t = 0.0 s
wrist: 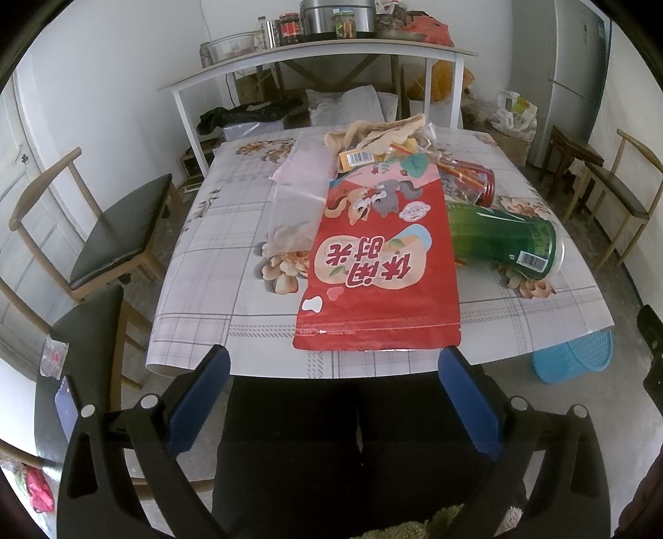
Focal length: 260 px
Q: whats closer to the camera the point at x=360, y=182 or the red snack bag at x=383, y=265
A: the red snack bag at x=383, y=265
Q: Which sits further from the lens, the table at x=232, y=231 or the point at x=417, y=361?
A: the table at x=232, y=231
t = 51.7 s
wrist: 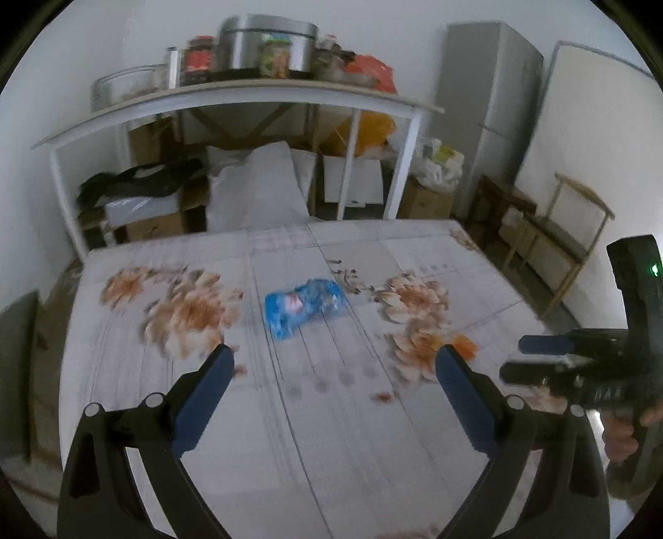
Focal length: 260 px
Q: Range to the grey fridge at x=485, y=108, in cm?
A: roughly 116.3 cm
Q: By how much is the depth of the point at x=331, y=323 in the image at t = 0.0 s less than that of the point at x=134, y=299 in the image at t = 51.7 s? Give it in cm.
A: 4.9 cm
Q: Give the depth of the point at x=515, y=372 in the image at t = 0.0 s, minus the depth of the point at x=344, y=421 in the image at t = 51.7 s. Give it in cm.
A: 40.7 cm
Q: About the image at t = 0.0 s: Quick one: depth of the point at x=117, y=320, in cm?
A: roughly 34.1 cm
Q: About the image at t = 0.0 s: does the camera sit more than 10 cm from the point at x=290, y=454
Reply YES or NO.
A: YES
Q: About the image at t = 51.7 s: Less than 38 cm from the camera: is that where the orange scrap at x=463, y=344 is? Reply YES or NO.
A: YES
